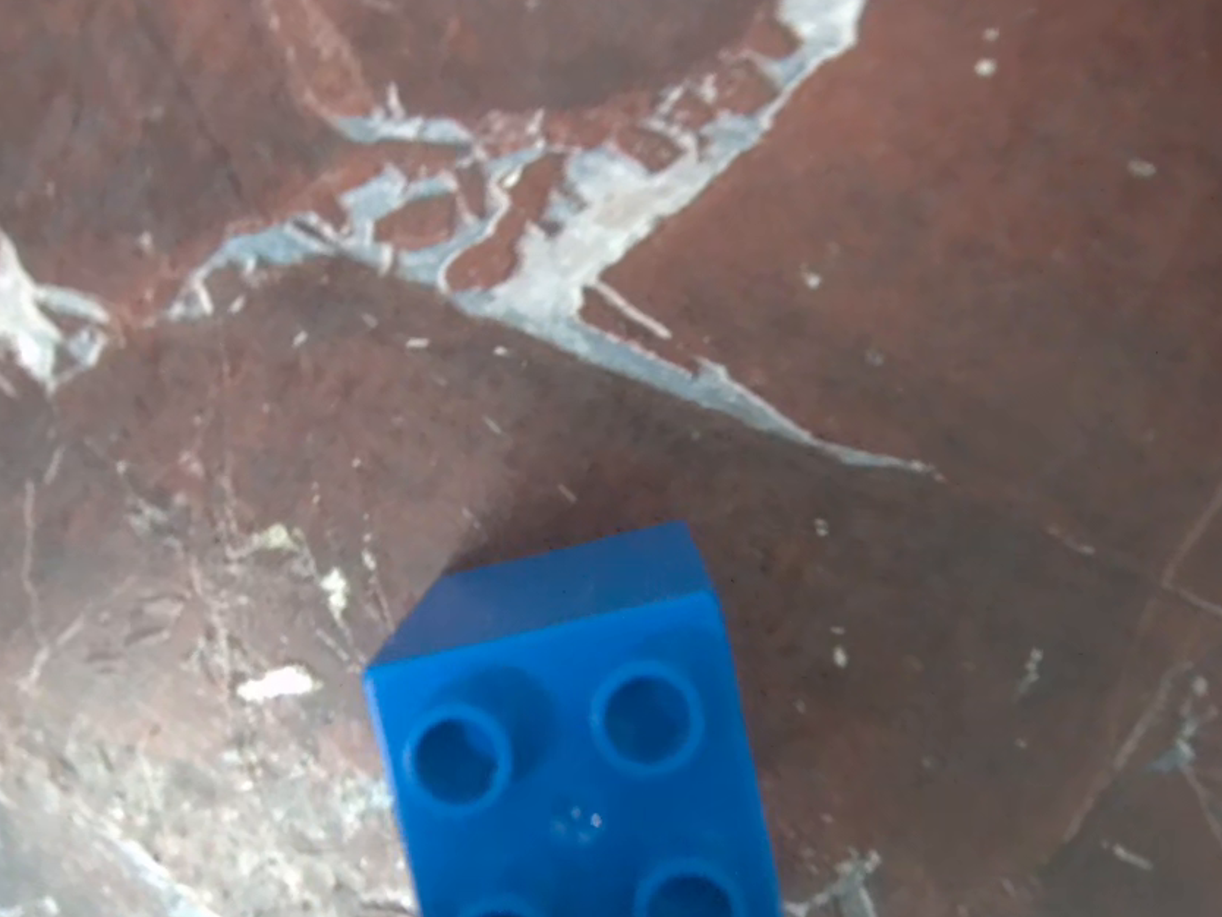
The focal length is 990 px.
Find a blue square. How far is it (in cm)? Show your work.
Location: (554, 677)
Opposite edges: (399, 816), (746, 737)
Size in pixels = √((746 − 399)² + (816 − 737)²) = 356 px
Physical size ≈ 3.2 cm
Distance from the camera = focal length × physical size ÷ size in pixels = 990 × 3.2 ÷ 356 = 8.9 cm
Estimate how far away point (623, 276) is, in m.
0.119
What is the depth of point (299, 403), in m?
0.124
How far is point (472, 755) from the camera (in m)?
0.090
